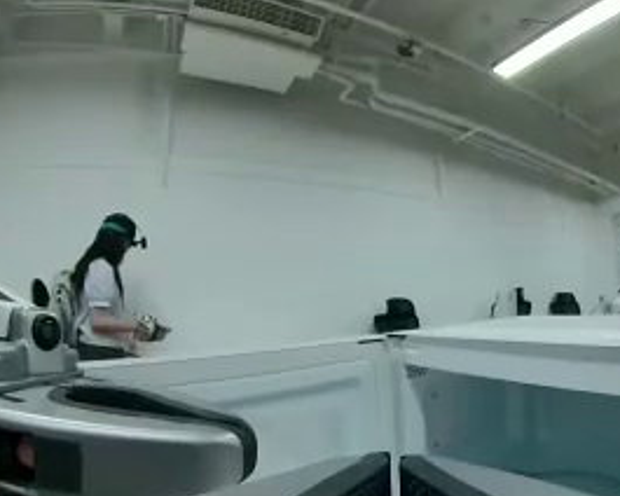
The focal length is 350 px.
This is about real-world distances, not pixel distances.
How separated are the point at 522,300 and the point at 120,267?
3.389 m

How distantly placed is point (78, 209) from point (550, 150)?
4.716 meters

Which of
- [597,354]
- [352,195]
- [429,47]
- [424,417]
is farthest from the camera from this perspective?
[352,195]

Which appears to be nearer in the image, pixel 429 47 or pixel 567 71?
pixel 429 47

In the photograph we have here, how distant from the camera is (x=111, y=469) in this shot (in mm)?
95

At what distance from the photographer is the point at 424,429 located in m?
0.357

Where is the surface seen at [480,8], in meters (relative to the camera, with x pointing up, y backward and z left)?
(2.104, -2.503, -1.341)

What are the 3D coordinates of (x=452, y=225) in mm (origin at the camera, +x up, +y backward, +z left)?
(238, -3288, -1391)

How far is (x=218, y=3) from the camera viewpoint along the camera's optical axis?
2036 millimetres

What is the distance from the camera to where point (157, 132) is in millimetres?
2593

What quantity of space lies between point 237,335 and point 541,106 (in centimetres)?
402.9

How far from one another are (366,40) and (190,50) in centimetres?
137.8

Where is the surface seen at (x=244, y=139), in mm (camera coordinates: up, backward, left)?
(847, -2790, 525)

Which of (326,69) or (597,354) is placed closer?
(597,354)

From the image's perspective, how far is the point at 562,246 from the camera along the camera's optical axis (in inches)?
151.42

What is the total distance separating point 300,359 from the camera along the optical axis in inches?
12.69

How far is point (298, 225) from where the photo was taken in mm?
2812

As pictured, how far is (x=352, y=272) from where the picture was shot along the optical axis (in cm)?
288.5

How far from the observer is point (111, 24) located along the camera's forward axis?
2.372 m

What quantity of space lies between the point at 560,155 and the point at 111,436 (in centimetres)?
491.0

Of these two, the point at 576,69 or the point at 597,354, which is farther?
the point at 576,69

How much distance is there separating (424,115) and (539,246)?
222.3 centimetres

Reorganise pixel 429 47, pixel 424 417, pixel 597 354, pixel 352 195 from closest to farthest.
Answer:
pixel 597 354
pixel 424 417
pixel 429 47
pixel 352 195
